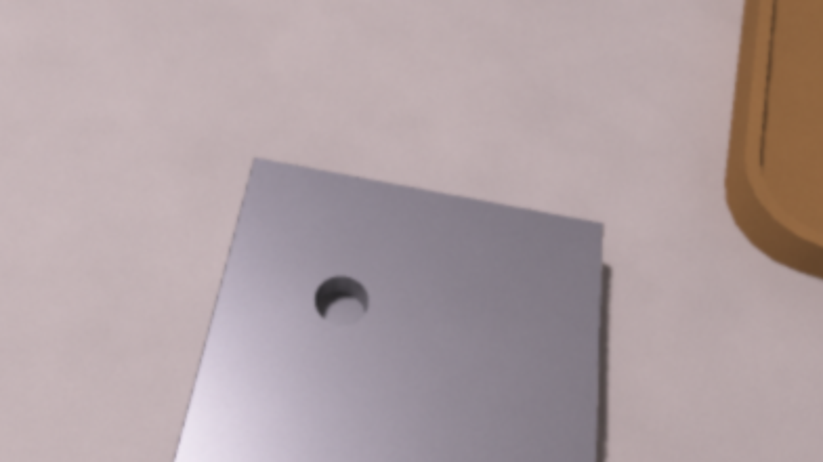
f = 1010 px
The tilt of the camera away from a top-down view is 31 deg.
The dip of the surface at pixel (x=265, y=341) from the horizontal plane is 0 deg.
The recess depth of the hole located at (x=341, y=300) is 1 centimeter.
